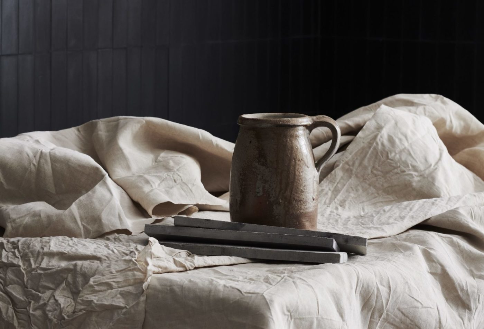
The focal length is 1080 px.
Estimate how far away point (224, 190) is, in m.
2.152
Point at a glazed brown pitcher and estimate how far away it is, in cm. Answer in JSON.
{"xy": [277, 169], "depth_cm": 170.5}
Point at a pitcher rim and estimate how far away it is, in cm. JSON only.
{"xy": [274, 119], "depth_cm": 170.6}
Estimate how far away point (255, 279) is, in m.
1.536
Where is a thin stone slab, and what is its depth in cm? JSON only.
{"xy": [240, 238], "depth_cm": 166.3}
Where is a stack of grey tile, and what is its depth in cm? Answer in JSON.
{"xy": [255, 241], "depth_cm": 165.7}
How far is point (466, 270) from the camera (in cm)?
177.0
